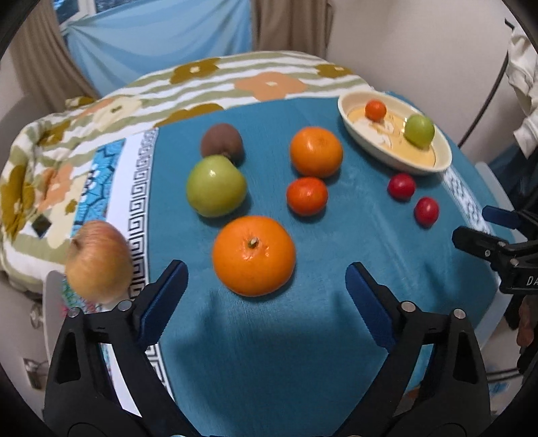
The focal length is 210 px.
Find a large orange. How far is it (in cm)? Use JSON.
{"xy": [254, 255], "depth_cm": 12.8}
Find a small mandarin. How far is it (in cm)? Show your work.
Location: (307, 196)
Endpoints: (286, 198), (328, 195)
Apparent size = sqrt((328 - 286)^2 + (198 - 195)^2) = 42 px
Physical size: about 3.7 cm
Depth = focal length * physical size / apparent size = 210 * 3.7 / 42 = 18.5 cm
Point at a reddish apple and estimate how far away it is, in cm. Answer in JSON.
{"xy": [99, 261], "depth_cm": 11.2}
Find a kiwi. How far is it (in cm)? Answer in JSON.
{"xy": [222, 143], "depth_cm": 21.0}
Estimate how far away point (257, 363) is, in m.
0.124
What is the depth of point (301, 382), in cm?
11.4
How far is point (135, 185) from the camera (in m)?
0.220
